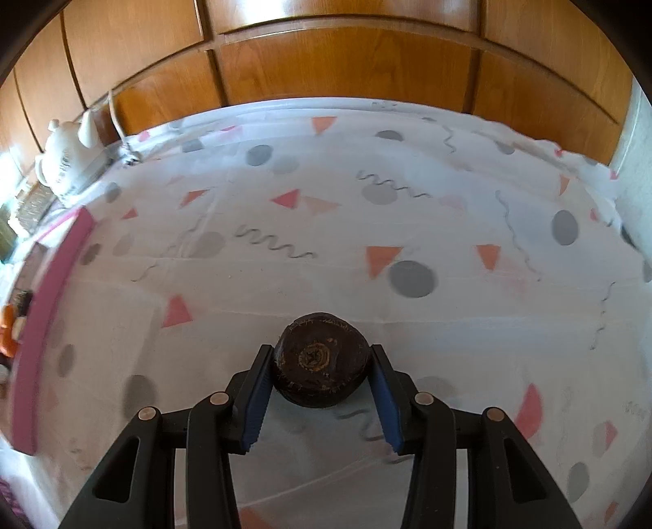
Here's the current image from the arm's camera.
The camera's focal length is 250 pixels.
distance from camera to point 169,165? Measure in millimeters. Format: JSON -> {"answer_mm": 241}
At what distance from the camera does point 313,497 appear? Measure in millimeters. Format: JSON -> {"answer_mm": 84}
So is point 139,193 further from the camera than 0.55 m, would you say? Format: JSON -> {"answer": false}
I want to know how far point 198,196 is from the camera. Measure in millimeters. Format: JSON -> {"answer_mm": 216}
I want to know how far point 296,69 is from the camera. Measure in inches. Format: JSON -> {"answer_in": 10.2}
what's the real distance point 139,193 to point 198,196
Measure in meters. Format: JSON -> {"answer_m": 0.109}
